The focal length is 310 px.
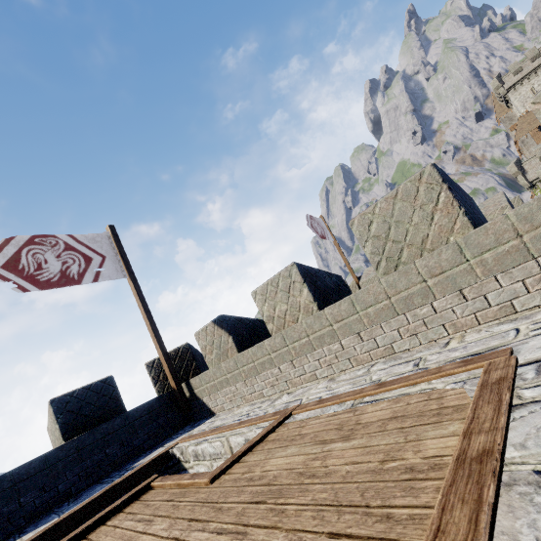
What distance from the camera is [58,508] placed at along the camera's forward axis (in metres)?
5.78

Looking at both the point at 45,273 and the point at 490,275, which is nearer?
the point at 490,275

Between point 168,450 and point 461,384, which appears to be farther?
point 168,450

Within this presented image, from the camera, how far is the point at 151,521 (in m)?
2.77

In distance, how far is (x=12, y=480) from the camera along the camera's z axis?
5.69m

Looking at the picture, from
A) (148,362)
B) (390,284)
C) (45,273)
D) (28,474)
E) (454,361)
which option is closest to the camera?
(454,361)

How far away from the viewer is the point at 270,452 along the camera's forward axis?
9.82 feet

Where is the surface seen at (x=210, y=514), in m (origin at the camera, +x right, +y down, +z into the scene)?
(-0.46, 1.87, 2.33)

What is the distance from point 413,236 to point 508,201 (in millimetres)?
9308

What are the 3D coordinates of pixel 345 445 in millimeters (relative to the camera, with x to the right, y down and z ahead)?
(570, 1339, 2313)

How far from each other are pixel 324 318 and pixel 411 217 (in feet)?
6.39

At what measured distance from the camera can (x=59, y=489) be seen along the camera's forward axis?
236 inches

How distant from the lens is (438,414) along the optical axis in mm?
2062

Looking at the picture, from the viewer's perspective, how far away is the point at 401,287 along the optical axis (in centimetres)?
403

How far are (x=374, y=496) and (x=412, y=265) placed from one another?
2928 millimetres

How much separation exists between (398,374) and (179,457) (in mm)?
4548

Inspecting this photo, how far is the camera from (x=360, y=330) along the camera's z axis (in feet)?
14.8

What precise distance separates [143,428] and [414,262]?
23.3 ft

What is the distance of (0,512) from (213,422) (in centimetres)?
382

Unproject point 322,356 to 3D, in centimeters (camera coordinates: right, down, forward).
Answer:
(86, 143, 505)

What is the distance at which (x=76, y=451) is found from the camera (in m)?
6.44

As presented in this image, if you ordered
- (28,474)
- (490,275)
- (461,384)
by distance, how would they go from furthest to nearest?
(28,474) > (490,275) > (461,384)
